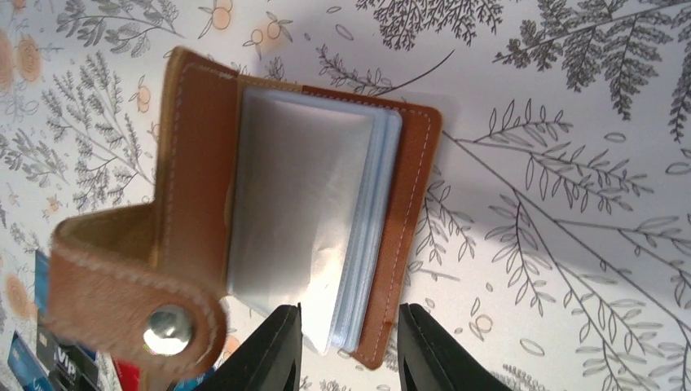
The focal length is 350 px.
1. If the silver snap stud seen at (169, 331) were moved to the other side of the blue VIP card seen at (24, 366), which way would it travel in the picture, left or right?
left
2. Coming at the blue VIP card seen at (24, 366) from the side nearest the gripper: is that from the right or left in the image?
right
